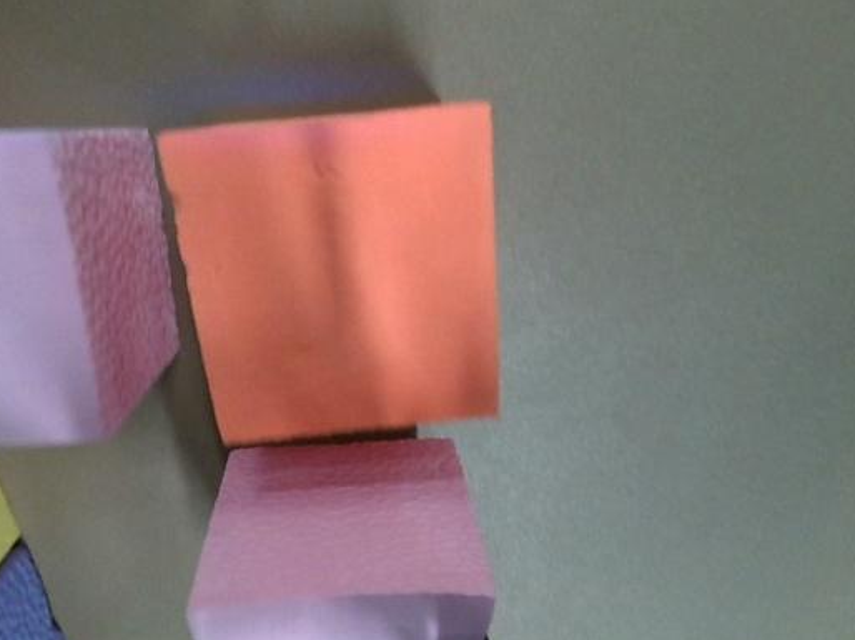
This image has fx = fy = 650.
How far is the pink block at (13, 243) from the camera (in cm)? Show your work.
True size ≈ 5.8 cm
Edges: (12, 131), (17, 442)
Size in the image = √((17 - 12)² + (442 - 131)²) = 311 px
Distance from the camera = focal length · true size / size in the image = 650 · 5.8 / 311 = 12.1 cm
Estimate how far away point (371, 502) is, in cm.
13.8
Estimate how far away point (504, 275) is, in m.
0.186
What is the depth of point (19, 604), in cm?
19.9
